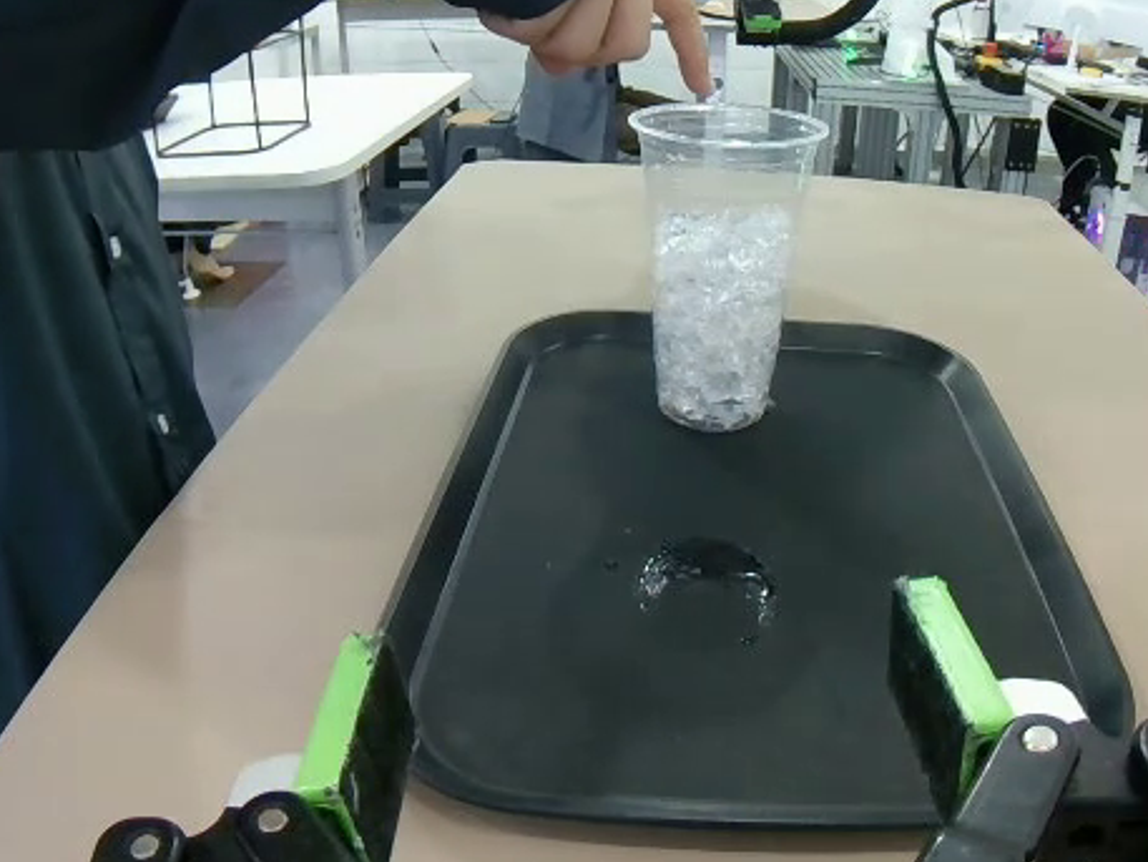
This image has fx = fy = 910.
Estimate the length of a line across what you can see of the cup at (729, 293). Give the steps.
Real size ≈ 16.0 cm
Opposite edges: (729, 106), (729, 431)
Size in pixels = 431 - 106 = 325 px
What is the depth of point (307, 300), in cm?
280.8
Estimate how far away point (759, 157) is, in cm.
37.4
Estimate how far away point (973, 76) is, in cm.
231.6
